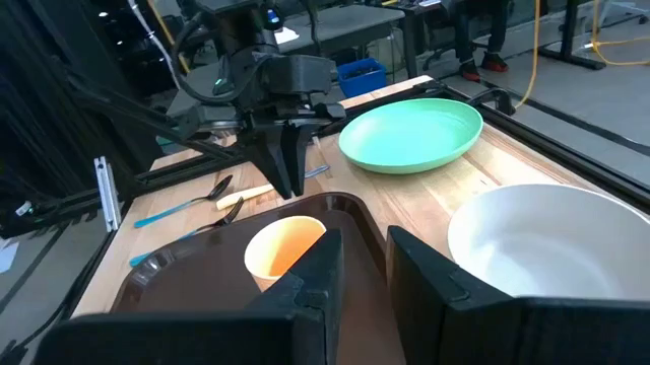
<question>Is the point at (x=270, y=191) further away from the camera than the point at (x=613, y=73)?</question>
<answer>no</answer>
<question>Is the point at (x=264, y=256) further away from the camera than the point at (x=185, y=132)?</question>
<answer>yes</answer>
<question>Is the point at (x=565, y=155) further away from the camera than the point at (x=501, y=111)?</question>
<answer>no</answer>
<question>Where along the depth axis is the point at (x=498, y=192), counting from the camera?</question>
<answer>36.5 cm</answer>
